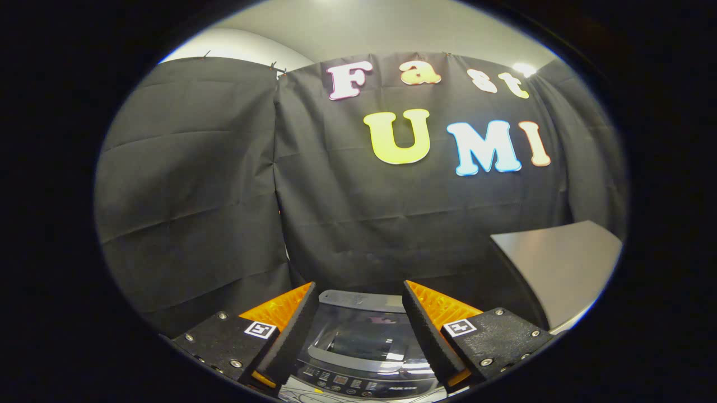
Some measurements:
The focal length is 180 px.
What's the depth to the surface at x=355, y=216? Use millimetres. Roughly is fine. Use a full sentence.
Relative to the camera, the surface at x=355, y=216 sits at a depth of 883 mm.
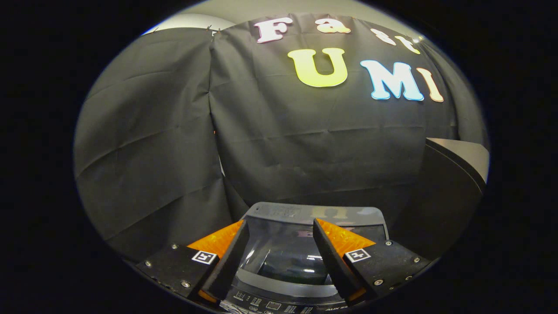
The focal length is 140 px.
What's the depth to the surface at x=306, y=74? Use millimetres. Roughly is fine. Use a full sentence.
Relative to the camera, the surface at x=306, y=74 sits at a depth of 625 mm.
